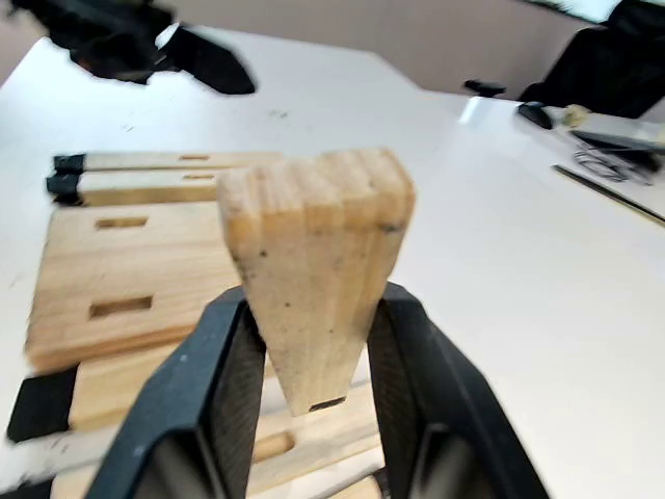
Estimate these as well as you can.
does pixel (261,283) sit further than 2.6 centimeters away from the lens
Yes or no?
yes
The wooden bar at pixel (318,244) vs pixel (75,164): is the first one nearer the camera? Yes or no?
yes
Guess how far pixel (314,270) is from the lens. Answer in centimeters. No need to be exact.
It's roughly 6 centimeters from the lens.
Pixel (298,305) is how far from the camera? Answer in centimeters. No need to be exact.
7 centimeters, roughly.
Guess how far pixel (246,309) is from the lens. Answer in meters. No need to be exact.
Estimated at 0.08 meters.
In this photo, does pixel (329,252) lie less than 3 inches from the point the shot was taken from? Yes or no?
yes
